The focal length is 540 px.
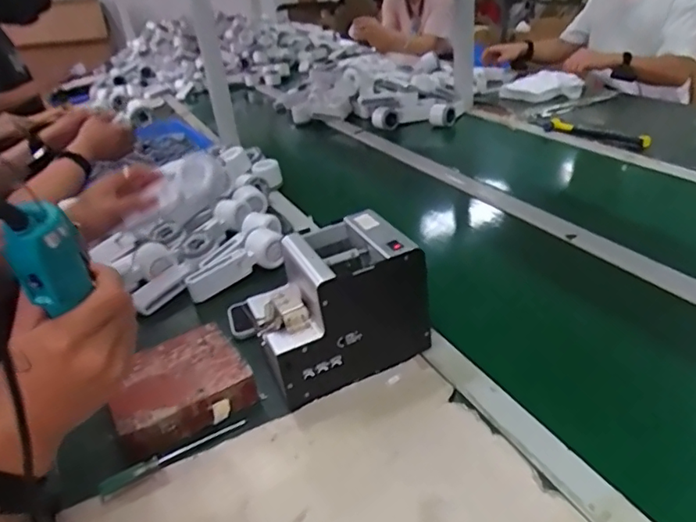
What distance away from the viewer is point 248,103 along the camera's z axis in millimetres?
2023

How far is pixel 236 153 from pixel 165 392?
62.3 cm

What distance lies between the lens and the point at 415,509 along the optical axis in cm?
48.2

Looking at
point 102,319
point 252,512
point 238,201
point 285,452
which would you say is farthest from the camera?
point 238,201

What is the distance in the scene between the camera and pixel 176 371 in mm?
609

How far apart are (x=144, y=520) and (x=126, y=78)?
5.813 ft

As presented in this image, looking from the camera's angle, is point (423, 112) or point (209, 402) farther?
point (423, 112)

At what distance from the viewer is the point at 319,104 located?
151.9cm

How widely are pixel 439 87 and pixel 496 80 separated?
0.745ft

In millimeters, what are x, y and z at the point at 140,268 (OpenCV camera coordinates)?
(-314, 11, 829)

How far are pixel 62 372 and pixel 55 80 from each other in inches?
77.54

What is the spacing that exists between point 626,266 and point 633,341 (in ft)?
0.370

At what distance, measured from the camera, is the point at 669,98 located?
1560 millimetres

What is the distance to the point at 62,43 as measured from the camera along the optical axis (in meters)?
2.012

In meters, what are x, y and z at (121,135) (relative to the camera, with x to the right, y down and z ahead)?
(-0.502, -0.278, 1.207)

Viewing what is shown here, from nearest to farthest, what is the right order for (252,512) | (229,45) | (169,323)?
(252,512), (169,323), (229,45)

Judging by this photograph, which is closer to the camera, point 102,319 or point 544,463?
point 102,319

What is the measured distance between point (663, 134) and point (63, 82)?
6.589 ft

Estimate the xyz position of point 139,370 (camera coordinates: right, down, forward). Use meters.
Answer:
(-0.235, 0.123, 0.615)

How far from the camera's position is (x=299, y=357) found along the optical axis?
570mm

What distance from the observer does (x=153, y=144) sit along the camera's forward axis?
1392mm

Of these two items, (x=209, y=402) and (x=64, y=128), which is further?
(x=64, y=128)

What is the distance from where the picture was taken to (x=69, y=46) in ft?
6.776
